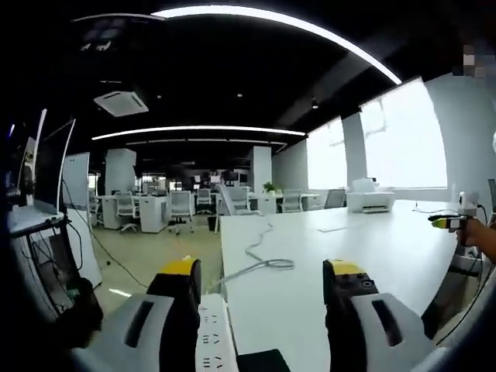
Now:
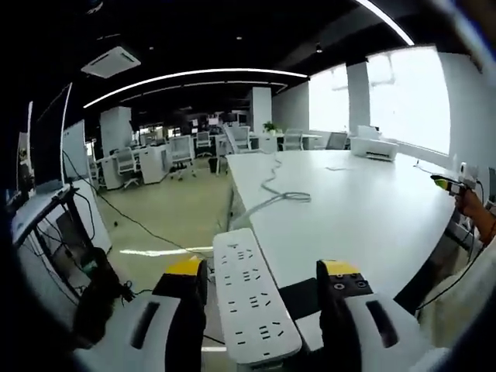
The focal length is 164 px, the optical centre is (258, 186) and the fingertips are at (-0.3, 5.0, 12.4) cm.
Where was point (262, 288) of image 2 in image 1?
[217, 352]
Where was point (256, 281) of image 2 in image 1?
[214, 345]
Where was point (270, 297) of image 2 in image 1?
[223, 362]
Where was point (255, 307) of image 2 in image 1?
[207, 367]
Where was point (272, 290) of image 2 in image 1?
[227, 356]
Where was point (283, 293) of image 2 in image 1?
[241, 361]
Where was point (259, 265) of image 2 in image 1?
[220, 332]
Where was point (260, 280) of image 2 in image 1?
[217, 345]
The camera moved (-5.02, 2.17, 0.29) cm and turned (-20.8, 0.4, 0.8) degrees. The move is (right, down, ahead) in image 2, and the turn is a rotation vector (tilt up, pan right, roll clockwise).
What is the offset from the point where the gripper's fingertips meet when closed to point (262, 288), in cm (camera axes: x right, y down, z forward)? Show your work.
Match in image 1: (217, 352)
Lens distortion: too large to triangulate
Depth by eye ≈ 16.6 cm
Right of the camera ≈ 0.4 cm
Down from the camera ≈ 12.1 cm
Offset = (right, down, depth) − fingertips = (0.4, 12.1, 16.6) − (-0.3, 5.0, 12.4) = (0.7, 7.1, 4.2) cm
Is that point where the fingertips would close? no
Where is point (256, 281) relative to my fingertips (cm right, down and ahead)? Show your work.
Match in image 1: (214, 345)
Lens distortion: too large to triangulate
Depth by eye ≈ 17.7 cm
Right of the camera ≈ -0.3 cm
Down from the camera ≈ 11.8 cm
Offset = (right, down, depth) − fingertips = (-0.3, 11.8, 17.7) − (-0.3, 5.0, 12.4) = (0.0, 6.8, 5.3) cm
Is that point where the fingertips would close? no
